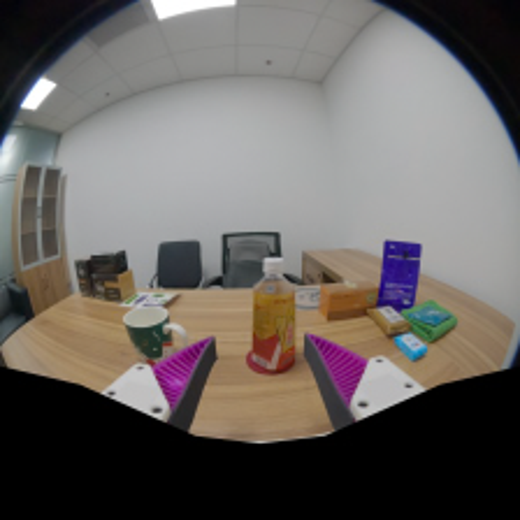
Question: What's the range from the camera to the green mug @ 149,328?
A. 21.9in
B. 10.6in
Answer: B. 10.6in

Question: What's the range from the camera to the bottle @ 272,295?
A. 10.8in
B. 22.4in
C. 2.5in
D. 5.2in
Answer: A. 10.8in

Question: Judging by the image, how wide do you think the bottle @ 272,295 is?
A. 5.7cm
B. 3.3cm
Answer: A. 5.7cm

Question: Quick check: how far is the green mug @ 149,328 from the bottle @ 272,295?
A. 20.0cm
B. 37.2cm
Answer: A. 20.0cm

